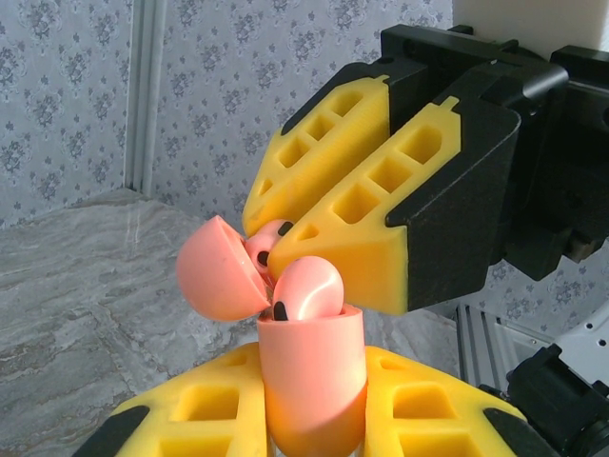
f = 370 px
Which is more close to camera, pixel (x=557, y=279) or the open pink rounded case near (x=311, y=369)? the open pink rounded case near (x=311, y=369)
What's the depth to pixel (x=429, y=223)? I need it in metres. 0.075 metres
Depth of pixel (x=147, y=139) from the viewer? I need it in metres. 0.774 metres
